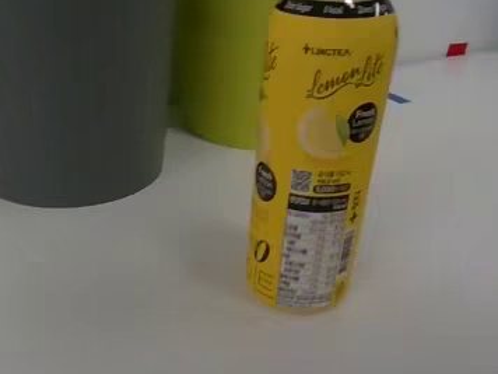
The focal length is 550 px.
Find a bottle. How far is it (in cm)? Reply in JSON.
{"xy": [315, 114], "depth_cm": 25.6}
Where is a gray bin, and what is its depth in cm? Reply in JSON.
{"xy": [46, 10], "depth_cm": 34.0}
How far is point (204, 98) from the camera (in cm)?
52.4
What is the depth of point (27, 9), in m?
0.34
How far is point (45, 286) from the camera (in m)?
0.35
